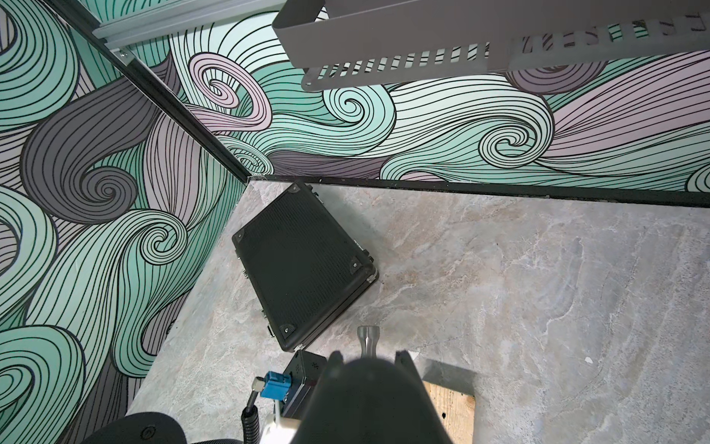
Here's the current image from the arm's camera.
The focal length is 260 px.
From where the picture was taken, the spot at pixel column 337, row 382 is about 79 mm away.
The camera's distance to the spot at pixel column 611, row 101 comes out to 345 mm.
In camera coordinates, the spot at pixel column 114, row 139 has a depth of 559 mm.
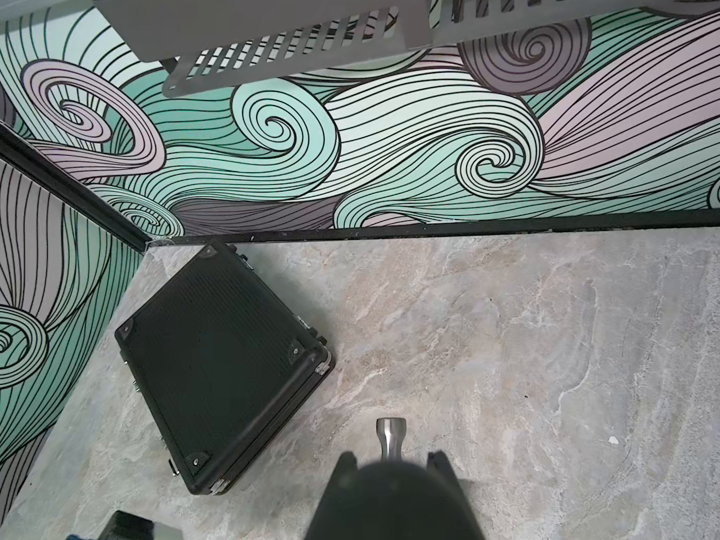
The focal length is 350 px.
From where the picture was taken, the spot at pixel column 214, row 66 is about 265 mm away.
The camera's distance to the spot at pixel column 160, row 91 comes out to 483 mm.
In camera coordinates, the spot at pixel column 650, row 223 has a depth of 457 mm.
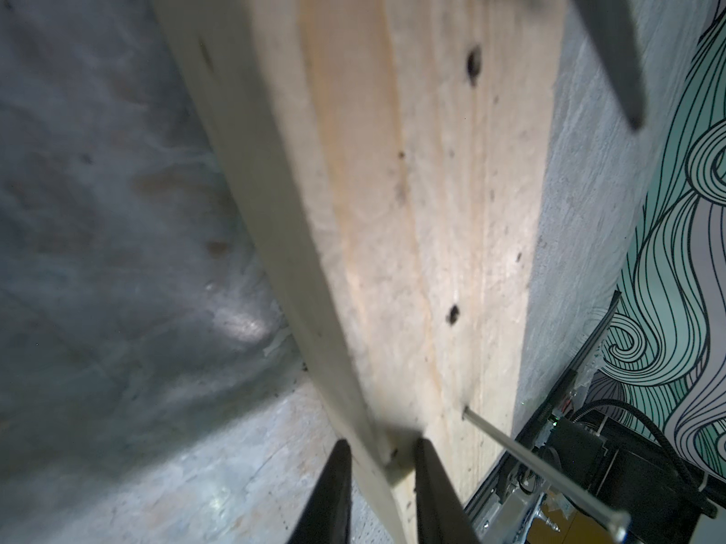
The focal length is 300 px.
From where the picture was taken, the spot at pixel column 413, row 189 is about 58 mm away.
The camera's distance to the spot at pixel column 677, row 95 comes out to 346 mm.
In camera coordinates, the spot at pixel column 685, row 96 has a depth of 392 mm.
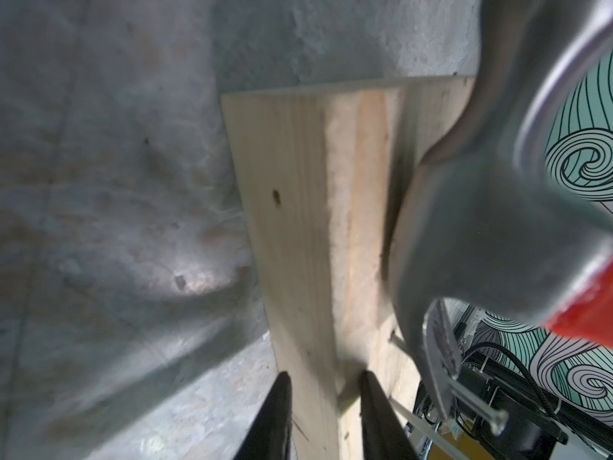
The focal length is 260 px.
From where the picture was taken, the spot at pixel column 441, row 330 is about 81 mm away.
The camera's distance to the spot at pixel column 61, row 283 comes out to 62 mm.
In camera coordinates, the spot at pixel column 95, row 383 has a depth of 72 mm.
